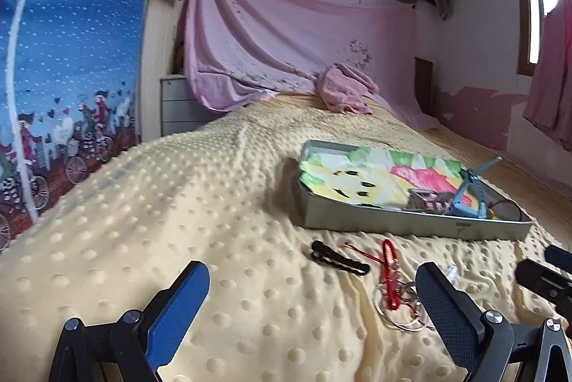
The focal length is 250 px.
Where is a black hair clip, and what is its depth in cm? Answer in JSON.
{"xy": [340, 262], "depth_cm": 19.7}
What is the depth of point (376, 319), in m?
0.157
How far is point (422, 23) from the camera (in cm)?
152.5
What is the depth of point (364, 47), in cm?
156.1
